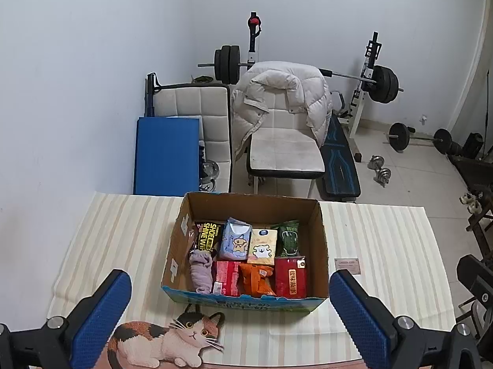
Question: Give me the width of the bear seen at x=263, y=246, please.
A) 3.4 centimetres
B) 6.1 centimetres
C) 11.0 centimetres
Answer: B

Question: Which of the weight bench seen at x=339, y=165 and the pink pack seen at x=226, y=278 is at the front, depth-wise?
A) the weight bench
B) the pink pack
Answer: B

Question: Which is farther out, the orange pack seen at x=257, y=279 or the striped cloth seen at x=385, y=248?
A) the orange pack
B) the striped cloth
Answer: B

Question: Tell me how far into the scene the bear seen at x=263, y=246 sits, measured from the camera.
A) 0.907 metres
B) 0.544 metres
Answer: B

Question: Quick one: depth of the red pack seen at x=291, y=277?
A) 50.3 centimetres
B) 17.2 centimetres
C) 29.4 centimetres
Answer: A

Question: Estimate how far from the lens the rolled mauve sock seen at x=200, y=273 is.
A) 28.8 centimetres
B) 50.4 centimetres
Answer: B

